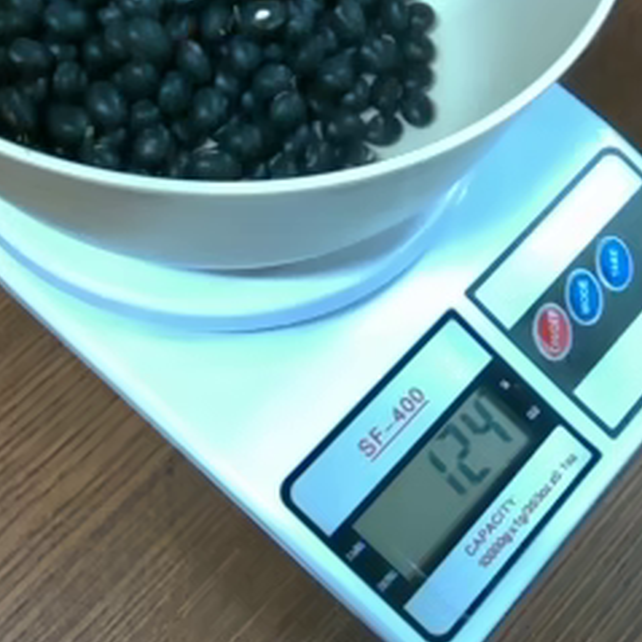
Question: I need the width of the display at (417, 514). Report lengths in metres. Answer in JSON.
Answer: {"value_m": 0.020}

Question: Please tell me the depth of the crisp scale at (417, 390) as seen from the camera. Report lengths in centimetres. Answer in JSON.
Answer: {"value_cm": 22.3}

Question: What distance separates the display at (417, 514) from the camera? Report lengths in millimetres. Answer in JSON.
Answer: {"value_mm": 217}

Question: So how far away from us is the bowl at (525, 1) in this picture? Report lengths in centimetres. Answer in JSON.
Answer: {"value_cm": 20.2}

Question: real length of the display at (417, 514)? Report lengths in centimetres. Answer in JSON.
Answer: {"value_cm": 5.0}

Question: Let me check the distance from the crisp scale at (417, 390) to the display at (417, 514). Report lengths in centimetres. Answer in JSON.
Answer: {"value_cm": 3.1}

